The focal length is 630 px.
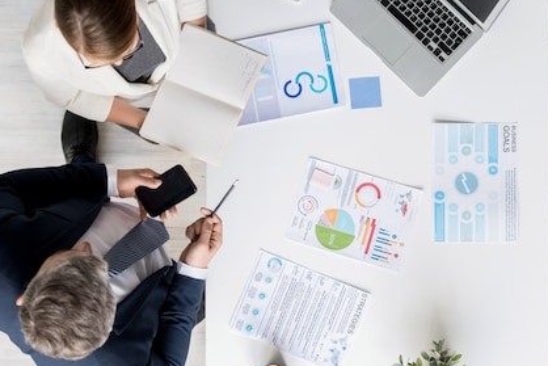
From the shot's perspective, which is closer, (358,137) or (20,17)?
(358,137)

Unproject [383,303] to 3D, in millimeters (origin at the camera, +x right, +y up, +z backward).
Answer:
(270, -297, -1554)

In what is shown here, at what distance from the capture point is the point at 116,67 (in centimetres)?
153

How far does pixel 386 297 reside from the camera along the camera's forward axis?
5.10ft

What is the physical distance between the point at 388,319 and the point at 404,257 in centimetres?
16

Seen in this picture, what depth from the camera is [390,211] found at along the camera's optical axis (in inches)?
60.7

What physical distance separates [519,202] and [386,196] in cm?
33

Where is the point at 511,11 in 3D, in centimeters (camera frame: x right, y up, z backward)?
(58, 42, -150)

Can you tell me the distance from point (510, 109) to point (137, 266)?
0.99m

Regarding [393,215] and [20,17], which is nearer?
[393,215]

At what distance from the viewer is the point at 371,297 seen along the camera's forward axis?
1554 millimetres

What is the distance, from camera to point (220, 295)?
1587mm

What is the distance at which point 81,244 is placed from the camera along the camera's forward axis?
1421 mm

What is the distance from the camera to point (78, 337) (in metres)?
1.23

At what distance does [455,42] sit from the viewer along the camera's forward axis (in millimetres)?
1504

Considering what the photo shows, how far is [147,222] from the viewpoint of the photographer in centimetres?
167

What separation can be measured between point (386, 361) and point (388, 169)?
47 cm

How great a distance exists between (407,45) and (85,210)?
89cm

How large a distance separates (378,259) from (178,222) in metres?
0.92

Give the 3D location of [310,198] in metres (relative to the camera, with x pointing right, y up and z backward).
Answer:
(0.09, -0.04, -1.57)
